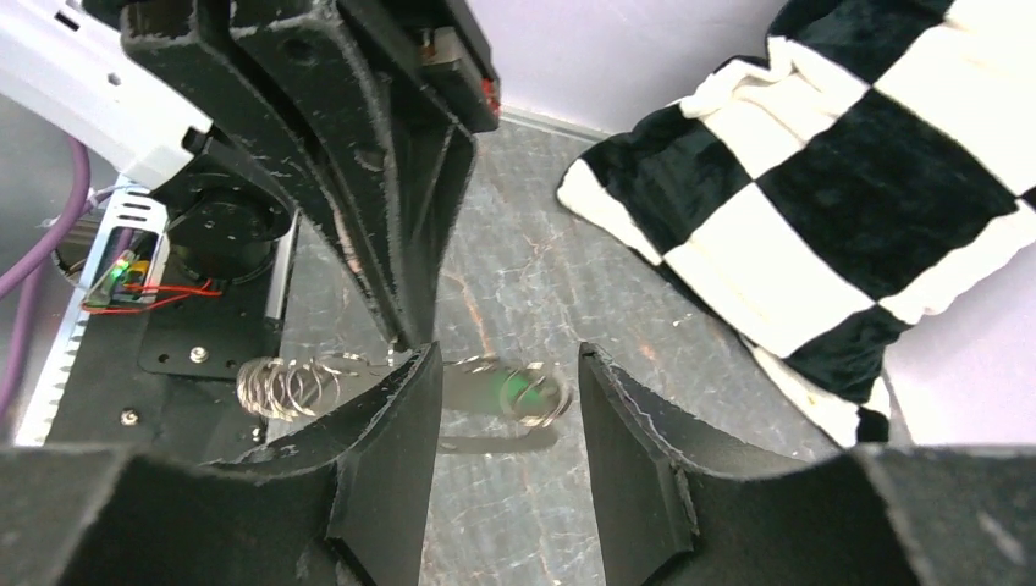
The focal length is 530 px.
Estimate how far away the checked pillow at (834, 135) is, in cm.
49.2
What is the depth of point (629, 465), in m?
0.082
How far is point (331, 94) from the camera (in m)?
0.120
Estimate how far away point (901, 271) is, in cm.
46.9
